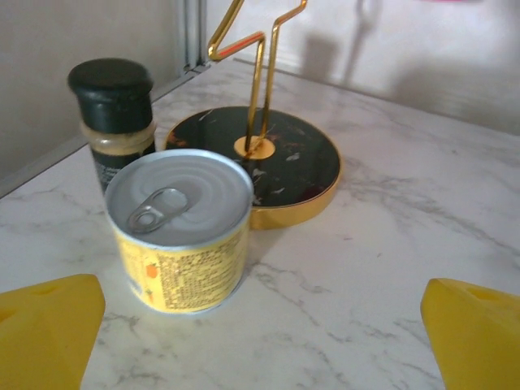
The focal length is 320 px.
Query: What's the depth of the dark-capped jar in this frame? Give it in centimetres.
Result: approximately 16.0 cm
Query: Exceeds 4 cm in width: the yellow-labelled tin?
Result: yes
Query: How much jaw opening does the dark-capped jar require? Give it in centimetres.
Result: approximately 3.8 cm
Query: Which object is longer along its longest side, the yellow-labelled tin or the dark-capped jar?
Result: the yellow-labelled tin
